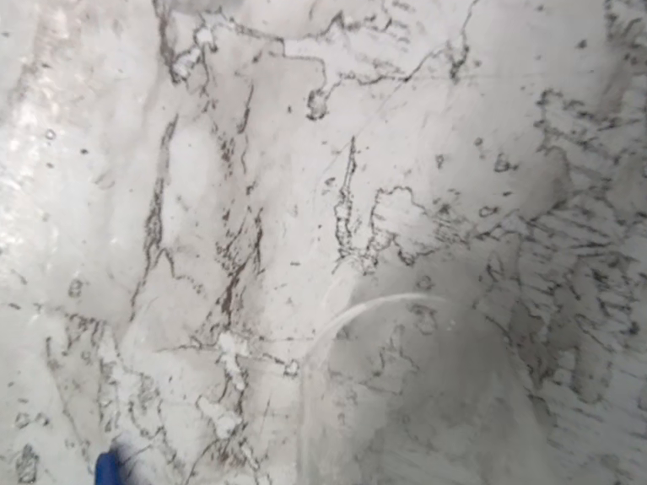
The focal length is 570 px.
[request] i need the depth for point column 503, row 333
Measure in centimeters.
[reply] 14.3 centimeters
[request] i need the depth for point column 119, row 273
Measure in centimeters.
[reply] 13.3 centimeters
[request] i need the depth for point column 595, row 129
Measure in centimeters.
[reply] 12.8 centimeters
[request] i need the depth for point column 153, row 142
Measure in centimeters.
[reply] 12.4 centimeters
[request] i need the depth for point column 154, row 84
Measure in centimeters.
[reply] 12.0 centimeters
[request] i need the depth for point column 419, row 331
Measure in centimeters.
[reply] 14.2 centimeters
